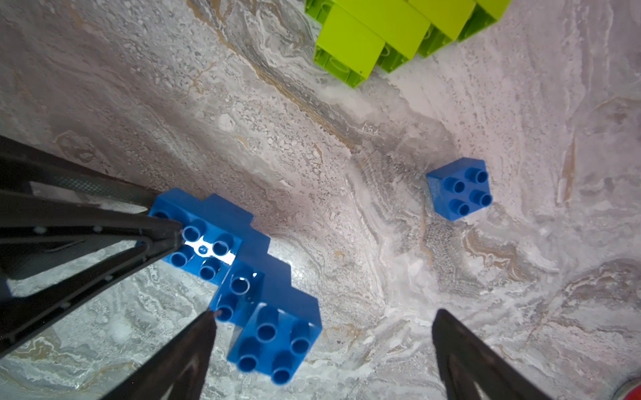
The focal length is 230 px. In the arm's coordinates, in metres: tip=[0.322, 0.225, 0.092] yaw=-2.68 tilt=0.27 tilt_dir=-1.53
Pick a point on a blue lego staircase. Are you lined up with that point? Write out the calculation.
Blue lego staircase: pixel (264, 277)
Where the gripper would land: (320, 311)
Gap right in the picture ≈ -0.026 m
Gap up in the picture ≈ 0.011 m
Picture right, in the arm's axes = (cos(yaw), sin(yaw)) = (cos(-2.68), sin(-2.68)) = (-0.895, -0.445)
Picture up, in the arm's axes = (-sin(yaw), cos(yaw)) = (0.445, -0.895)
Move = gap right × picture right + gap up × picture up = -0.026 × (-0.895, -0.445) + 0.011 × (0.445, -0.895) = (0.028, 0.002) m
Target = tip + move = (0.322, 0.225) + (0.028, 0.002) = (0.350, 0.227) m
Length of the move = √(0.028² + 0.002²) = 0.028 m
Lined up (within 0.02 m)? 0.028 ≥ 0.02, so no
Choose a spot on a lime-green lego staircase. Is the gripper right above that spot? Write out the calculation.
Lime-green lego staircase: pixel (381, 31)
Where the gripper would land: (320, 311)
Gap right in the picture ≈ 0.034 m
Gap up in the picture ≈ 0.122 m
Picture right, in the arm's axes = (cos(yaw), sin(yaw)) = (cos(-2.68), sin(-2.68)) = (-0.895, -0.445)
Picture up, in the arm's axes = (-sin(yaw), cos(yaw)) = (0.445, -0.895)
Move = gap right × picture right + gap up × picture up = 0.034 × (-0.895, -0.445) + 0.122 × (0.445, -0.895) = (0.024, -0.124) m
Target = tip + move = (0.322, 0.225) + (0.024, -0.124) = (0.346, 0.101) m
Length of the move = √(0.024² + (-0.124)²) = 0.126 m
Lined up (within 0.02 m)? 0.126 ≥ 0.02, so no
